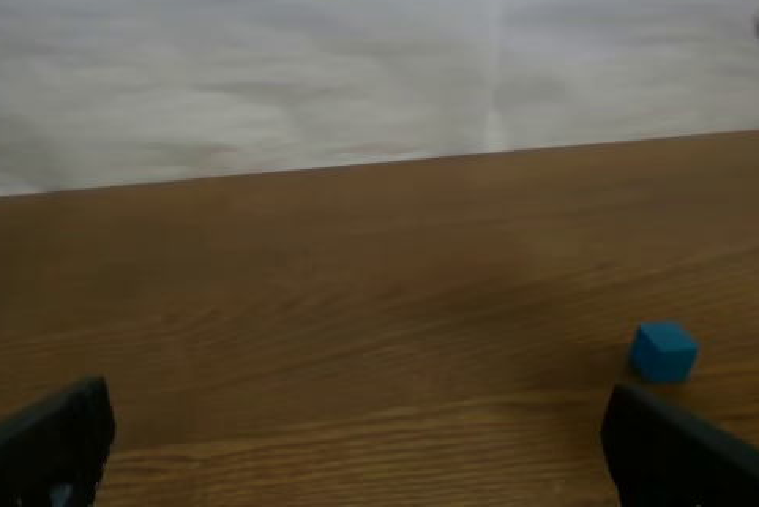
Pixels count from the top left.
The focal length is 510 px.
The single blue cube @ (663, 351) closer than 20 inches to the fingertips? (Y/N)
Y.
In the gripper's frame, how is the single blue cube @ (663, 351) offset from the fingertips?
Right by 7.1 inches, then down by 5.3 inches, then forward by 7.3 inches.
